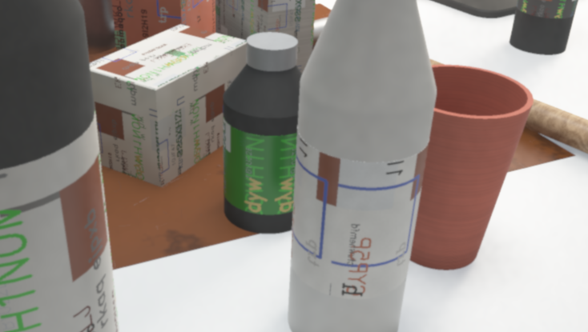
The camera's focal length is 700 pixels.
est. distance the point at (271,134) to the point at (95,130) (centimeters) ... 17.3
est. distance the box located at (164,101) to the cup located at (466,162) (centimeters) ... 20.1
est. distance the bottle located at (262,136) to the point at (421,222) (centimeters) ... 10.5
est. distance the point at (417,217) to the point at (324,241) (centimeters) ... 10.2
est. distance the point at (455,110) to the point at (20,22) (centimeters) ... 29.1
estimated depth of the box located at (164,101) (centimeters) ... 46.1
